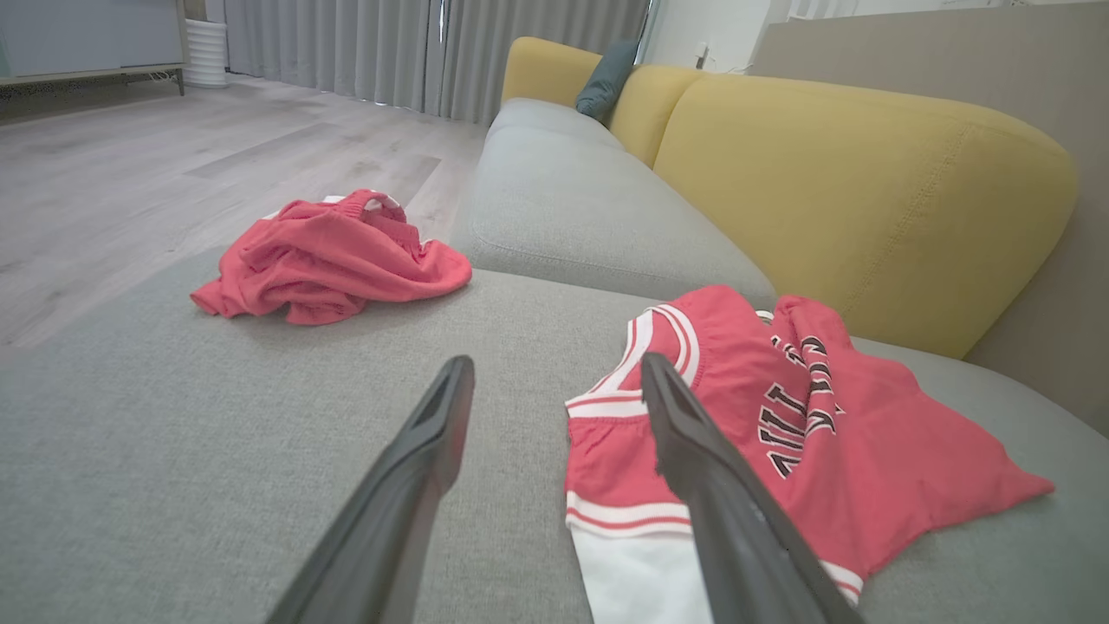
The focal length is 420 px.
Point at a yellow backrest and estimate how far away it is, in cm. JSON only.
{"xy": [891, 196], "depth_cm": 59.2}
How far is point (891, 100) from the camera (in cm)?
66.3
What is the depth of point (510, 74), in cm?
254.8
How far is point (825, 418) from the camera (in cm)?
27.1
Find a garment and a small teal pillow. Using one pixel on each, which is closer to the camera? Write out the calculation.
Garment: at (329, 256), depth ~ 28.7 cm
Small teal pillow: at (599, 96), depth ~ 220.1 cm
Comparison: 28.7 < 220.1
Closer to the camera: garment
